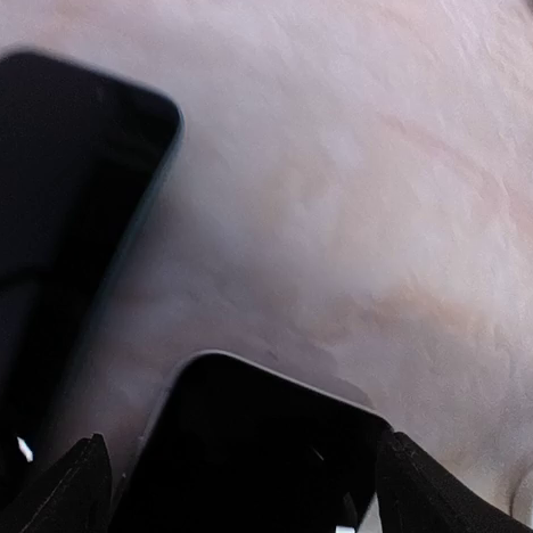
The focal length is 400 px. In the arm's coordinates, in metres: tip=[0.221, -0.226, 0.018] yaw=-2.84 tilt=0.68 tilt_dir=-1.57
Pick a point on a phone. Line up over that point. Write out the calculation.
Phone: at (249, 450)
Where the gripper would land: (231, 447)
Gap right in the image ≈ 0.005 m
Gap up in the image ≈ -0.001 m
Image right, in the arm's axes = (cos(yaw), sin(yaw)) = (cos(-2.84), sin(-2.84)) = (-0.955, -0.297)
Image up, in the arm's axes = (-sin(yaw), cos(yaw)) = (0.297, -0.955)
Move = gap right × image right + gap up × image up = 0.005 × (-0.955, -0.297) + (-0.001) × (0.297, -0.955) = (-0.005, -0.001) m
Goal = tip + move = (0.221, -0.226) + (-0.005, -0.001) = (0.216, -0.227) m
Distance to move = √((-0.005)² + (-0.001)²) = 0.005 m
Lined up before moving (within 0.02 m)? 0.005 < 0.02, so yes
